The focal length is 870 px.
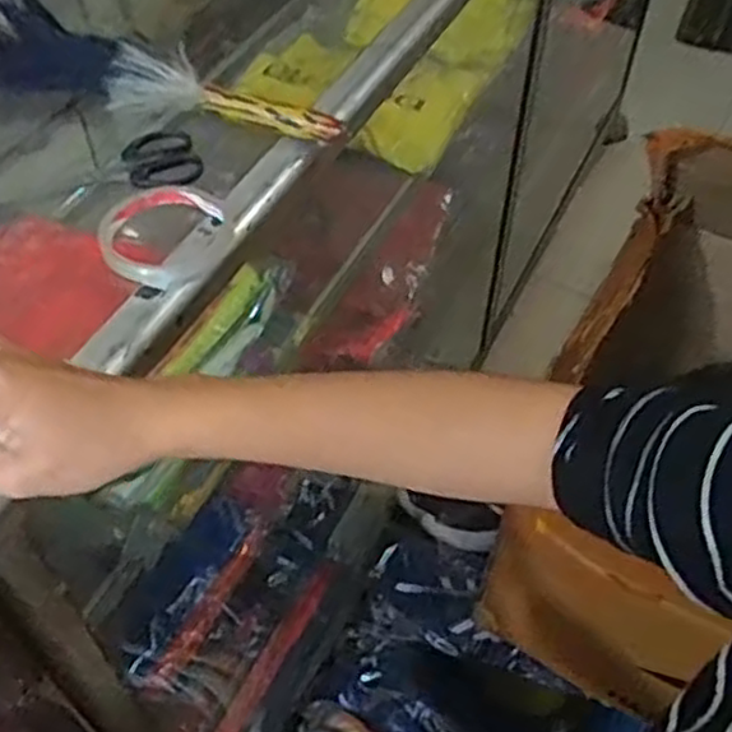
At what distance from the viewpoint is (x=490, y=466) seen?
441 millimetres

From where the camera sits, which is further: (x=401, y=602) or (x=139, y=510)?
(x=401, y=602)

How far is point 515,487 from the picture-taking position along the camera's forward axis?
17.48 inches

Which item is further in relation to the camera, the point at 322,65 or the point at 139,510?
the point at 322,65

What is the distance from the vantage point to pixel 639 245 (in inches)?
38.38

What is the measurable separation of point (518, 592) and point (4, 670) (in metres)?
0.525

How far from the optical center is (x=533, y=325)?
2036mm

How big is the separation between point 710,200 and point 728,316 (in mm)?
220

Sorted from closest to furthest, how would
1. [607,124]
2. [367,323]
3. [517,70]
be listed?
[517,70] → [367,323] → [607,124]

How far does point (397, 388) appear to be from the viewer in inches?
17.18

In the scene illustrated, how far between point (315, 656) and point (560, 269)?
104.9cm

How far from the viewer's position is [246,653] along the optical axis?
123.8 cm

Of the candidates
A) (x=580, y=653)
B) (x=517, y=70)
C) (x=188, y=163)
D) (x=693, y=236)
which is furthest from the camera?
(x=517, y=70)

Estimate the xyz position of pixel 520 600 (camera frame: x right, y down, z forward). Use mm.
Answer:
(157, 238, 886)

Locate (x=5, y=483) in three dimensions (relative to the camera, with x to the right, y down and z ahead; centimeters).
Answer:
(-15.5, 5.1, 38.0)

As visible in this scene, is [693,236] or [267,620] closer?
[693,236]

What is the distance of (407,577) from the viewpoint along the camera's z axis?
1301 mm

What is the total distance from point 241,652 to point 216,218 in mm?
806

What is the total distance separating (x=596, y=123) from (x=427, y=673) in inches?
70.01

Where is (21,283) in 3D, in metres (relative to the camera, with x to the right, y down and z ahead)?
(-0.305, -0.073, 0.778)

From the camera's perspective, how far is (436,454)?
1.443 feet

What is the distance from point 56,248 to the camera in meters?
0.778

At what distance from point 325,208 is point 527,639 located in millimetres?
663
